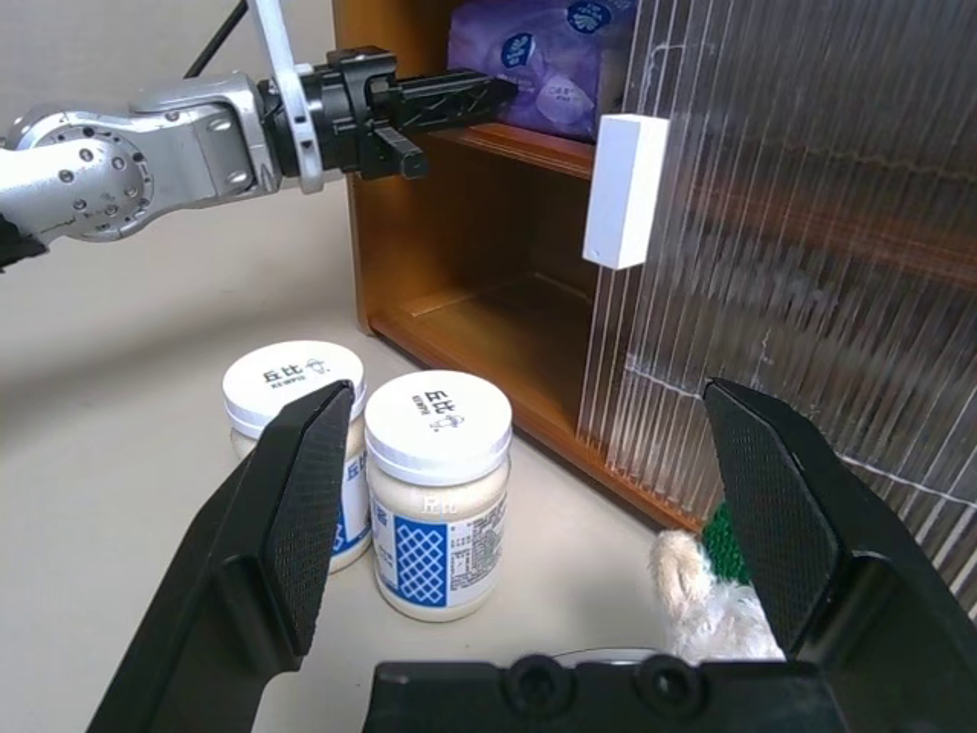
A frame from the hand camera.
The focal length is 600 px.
Q: Tell me if the white bottle at pixel (438, 426) would slide into a 20 mm opening without touching the sides. Reply YES or NO.
A: NO
Q: Sanity check: how long is the white bottle at pixel (438, 426) really? Tell me briefly.
A: The longest visible dimension of the white bottle at pixel (438, 426) is 98 mm.
